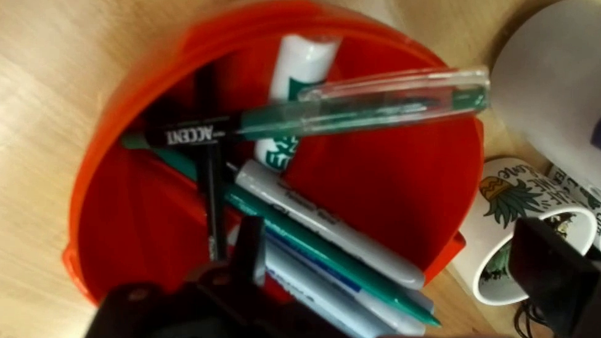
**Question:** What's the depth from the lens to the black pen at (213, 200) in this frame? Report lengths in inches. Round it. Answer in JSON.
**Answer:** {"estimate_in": 7}

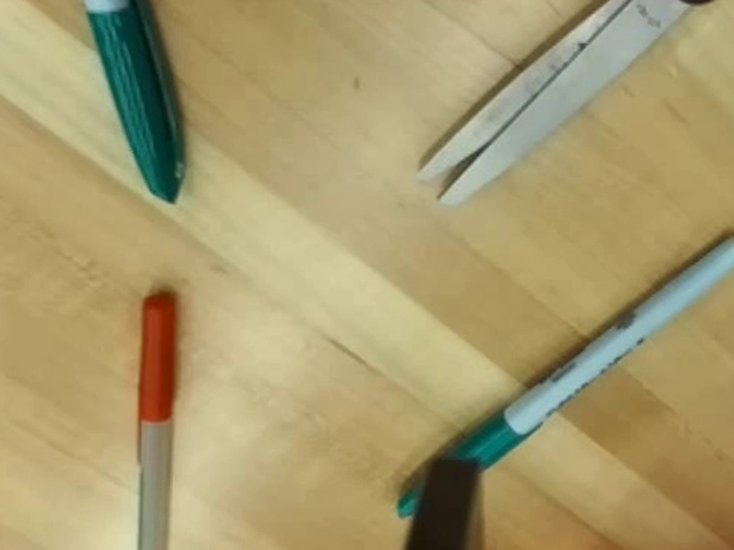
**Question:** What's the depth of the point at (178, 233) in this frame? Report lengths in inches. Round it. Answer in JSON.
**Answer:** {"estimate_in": 13}

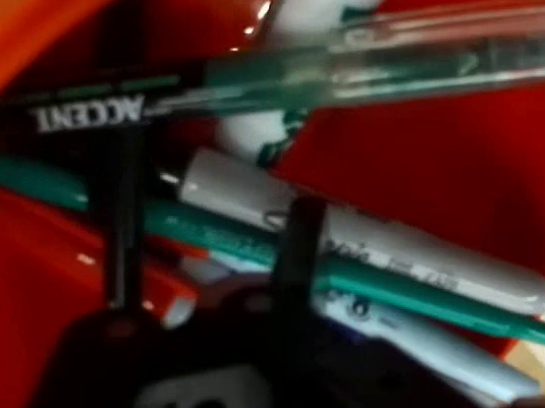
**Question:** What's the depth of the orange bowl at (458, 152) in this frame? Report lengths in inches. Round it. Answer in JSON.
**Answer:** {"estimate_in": 7}

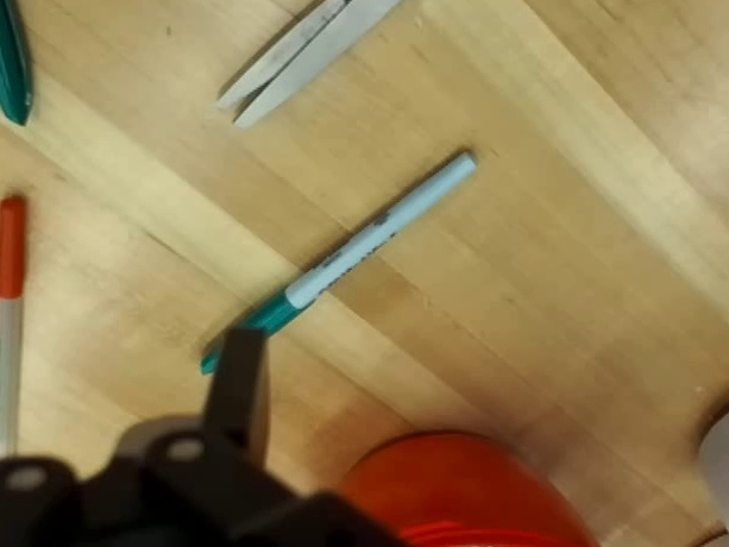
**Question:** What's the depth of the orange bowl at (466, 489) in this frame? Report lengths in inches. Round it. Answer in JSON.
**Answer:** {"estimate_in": 14}

